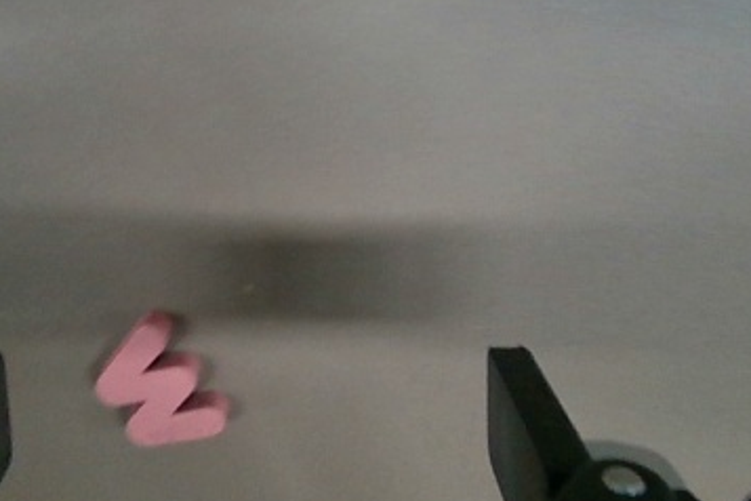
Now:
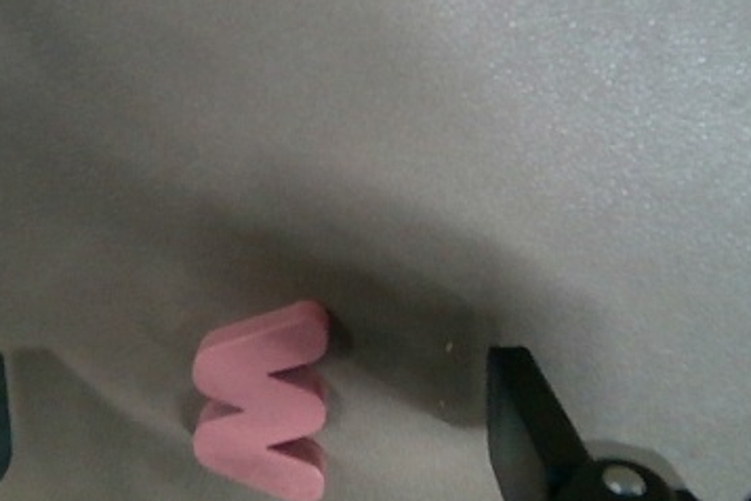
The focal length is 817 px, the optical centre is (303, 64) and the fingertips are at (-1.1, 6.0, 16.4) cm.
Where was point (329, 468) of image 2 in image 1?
[226, 402]
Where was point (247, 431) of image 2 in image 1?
[155, 411]
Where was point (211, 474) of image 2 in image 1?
[147, 448]
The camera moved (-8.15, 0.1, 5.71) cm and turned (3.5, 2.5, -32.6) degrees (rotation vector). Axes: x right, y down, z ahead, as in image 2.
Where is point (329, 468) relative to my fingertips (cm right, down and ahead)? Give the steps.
Match in image 1: (226, 402)
Lens distortion: small
Corrected for the turn = (226, 402) rotated by (-3.5, -2.5, 32.6) degrees = (-1, 354)
Parallax in x = -1 - 329 = -330 px
Pixels from centre = -1 - 303 = -304 px
Depth = (focal length · move right - pixels from centre · move ahead) / parallax = (817 · (-8.15) - (-304) · 5.71) / (-330) = (-6658.55 - (-1735.84)) / (-330) = -4922.71 / (-330) = 14.9 cm
Right of the camera = (x - centre x) · depth / focal length = (329 - 303) · 14.9 / 817 = 0.5 cm
Down from the camera = (y - centre y) · depth / focal length = (468 - 64) · 14.9 / 817 = 7.4 cm
Offset = (right, down, depth) - fingertips = (0.5, 7.4, 14.9) - (-1.1, 6.0, 16.4) = (1.6, 1.4, -1.5) cm
Is that point where the fingertips would close? maybe
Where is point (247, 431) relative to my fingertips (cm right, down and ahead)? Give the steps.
Match in image 1: (155, 411)
Lens distortion: small
Corrected for the turn = (155, 411) rotated by (-3.5, -2.5, 32.6) degrees = (-69, 323)
Parallax in x = -69 - 247 = -316 px
Pixels from centre = -69 - 303 = -372 px
Depth = (focal length · move right - pixels from centre · move ahead) / parallax = (817 · (-8.15) - (-372) · 5.71) / (-316) = (-6658.55 - (-2124.12)) / (-316) = -4534.43 / (-316) = 14.3 cm
Right of the camera = (x - centre x) · depth / focal length = (247 - 303) · 14.3 / 817 = -1.0 cm
Down from the camera = (y - centre y) · depth / focal length = (431 - 64) · 14.3 / 817 = 6.4 cm
Offset = (right, down, depth) - fingertips = (-1.0, 6.4, 14.3) - (-1.1, 6.0, 16.4) = (0.1, 0.4, -2.1) cm
Is that point where the fingertips would close? yes
